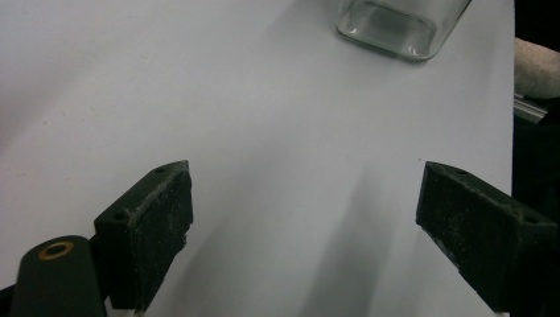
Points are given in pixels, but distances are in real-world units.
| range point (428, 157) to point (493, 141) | 5 centimetres |
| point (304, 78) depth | 18 centimetres |
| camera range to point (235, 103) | 16 centimetres |
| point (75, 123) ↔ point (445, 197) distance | 17 centimetres |
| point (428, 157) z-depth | 15 centimetres |
